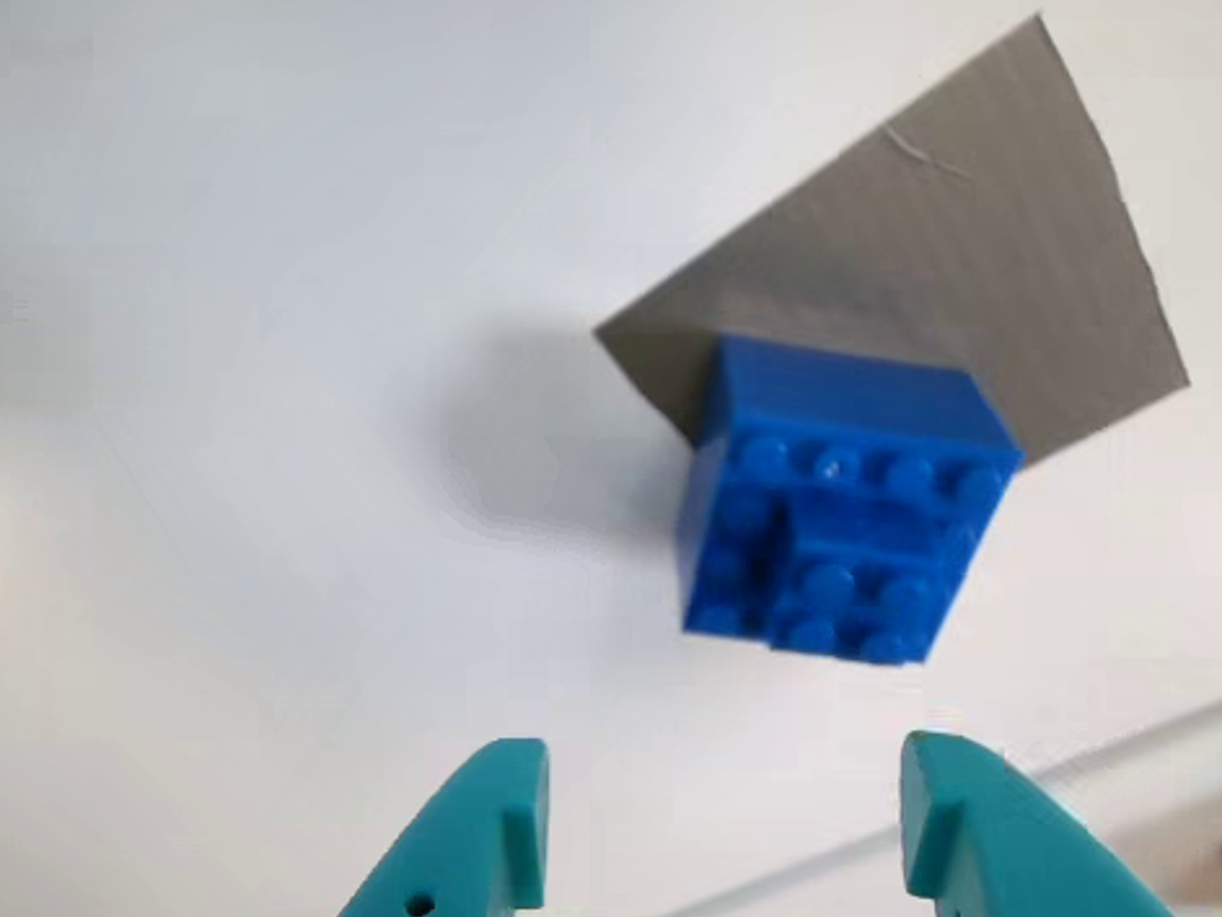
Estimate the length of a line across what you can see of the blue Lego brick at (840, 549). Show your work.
Physical span: about 3.2 cm
Edges: (823, 654), (872, 360)
Apparent span = sqrt((872 - 823)^2 + (654 - 360)^2) = 298 px
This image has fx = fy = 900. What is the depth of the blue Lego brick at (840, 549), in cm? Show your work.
Depth = focal length * physical span / apparent span = 900 * 3.2 / 298 = 9.7 cm
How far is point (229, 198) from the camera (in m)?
0.091
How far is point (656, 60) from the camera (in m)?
0.084
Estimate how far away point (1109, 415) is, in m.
0.107
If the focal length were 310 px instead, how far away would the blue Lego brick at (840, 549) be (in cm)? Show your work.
Depth = focal length * physical span / apparent span = 310 * 3.2 / 298 = 3.3 cm
